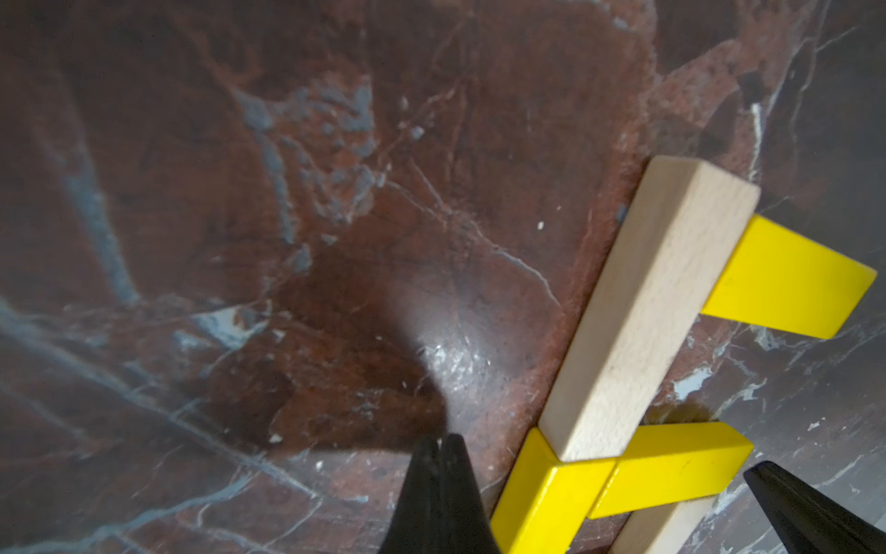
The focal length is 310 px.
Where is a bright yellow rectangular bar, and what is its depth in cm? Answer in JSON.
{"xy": [552, 491], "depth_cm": 10.4}
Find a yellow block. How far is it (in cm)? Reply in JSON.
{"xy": [789, 285], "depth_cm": 10.3}
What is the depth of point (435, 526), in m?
0.067
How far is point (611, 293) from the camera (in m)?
0.090
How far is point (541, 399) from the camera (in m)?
0.108
